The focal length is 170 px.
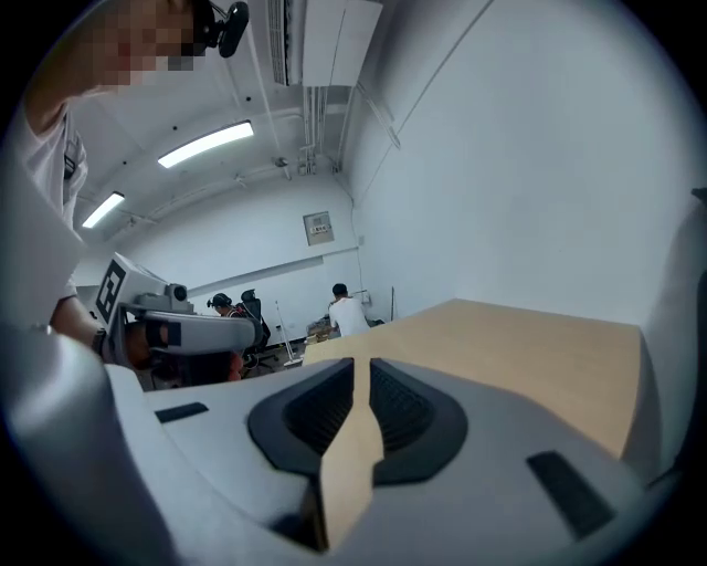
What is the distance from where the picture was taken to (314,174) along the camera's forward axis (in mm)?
2675

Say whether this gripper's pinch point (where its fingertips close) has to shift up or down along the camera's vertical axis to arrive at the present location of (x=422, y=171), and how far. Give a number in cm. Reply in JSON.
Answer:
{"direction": "up", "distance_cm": 81.0}

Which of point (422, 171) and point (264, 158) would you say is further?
point (264, 158)

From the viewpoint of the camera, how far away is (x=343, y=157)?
2399mm

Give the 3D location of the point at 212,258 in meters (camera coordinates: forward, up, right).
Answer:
(2.402, 0.392, -2.567)

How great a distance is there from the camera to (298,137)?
1.961 m

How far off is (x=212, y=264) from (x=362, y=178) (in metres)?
2.879

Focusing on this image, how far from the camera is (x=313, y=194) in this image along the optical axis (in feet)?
8.840

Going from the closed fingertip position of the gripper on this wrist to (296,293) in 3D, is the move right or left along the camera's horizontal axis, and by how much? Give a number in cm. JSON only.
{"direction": "left", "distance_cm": 105.8}

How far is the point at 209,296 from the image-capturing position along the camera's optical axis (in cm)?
247.4

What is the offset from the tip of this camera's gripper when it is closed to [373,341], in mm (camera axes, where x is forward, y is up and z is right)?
(633, -226, 81)

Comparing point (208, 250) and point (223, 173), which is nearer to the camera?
point (223, 173)

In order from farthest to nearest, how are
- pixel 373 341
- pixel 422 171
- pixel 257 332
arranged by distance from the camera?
pixel 422 171 → pixel 373 341 → pixel 257 332

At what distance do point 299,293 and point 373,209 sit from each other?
184.1cm

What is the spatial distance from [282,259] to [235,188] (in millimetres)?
1621

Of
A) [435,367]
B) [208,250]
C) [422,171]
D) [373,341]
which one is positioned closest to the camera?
[435,367]

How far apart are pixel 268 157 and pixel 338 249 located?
1.937m

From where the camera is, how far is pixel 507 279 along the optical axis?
2.104ft

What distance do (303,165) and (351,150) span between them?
0.867 metres

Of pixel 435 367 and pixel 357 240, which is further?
pixel 357 240

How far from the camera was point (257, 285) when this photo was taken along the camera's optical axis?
2.664 meters

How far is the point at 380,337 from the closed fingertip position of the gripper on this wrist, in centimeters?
69.6

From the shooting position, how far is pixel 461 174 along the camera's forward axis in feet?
2.382

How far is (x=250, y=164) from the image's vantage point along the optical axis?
2.094m

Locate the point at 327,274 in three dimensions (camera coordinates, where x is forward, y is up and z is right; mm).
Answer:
(2868, 97, -524)

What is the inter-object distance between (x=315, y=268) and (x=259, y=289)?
106.8cm

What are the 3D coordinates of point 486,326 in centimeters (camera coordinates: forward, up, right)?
(56.5, -18.7, 52.0)
